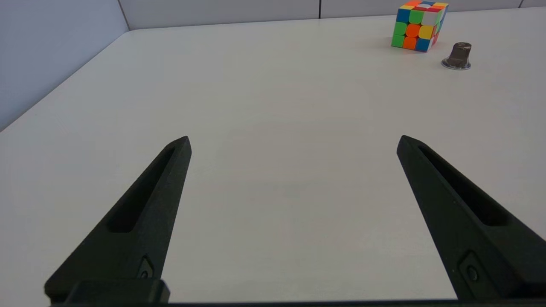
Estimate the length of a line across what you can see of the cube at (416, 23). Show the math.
Real size ≈ 6.7 cm
Opposite edges: (395, 20), (440, 28)
Size in pixels = √((440 - 395)² + (28 - 20)²) = 46 px
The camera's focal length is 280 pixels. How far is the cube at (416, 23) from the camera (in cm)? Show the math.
Distance = focal length × real size / size in pixels = 280 × 6.7 / 46 = 40.8 cm
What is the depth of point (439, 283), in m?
0.164
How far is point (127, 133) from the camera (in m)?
0.300
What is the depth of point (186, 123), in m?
0.309
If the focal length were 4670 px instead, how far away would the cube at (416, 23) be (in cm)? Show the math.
Distance = focal length × real size / size in pixels = 4670 × 6.7 / 46 = 680.2 cm
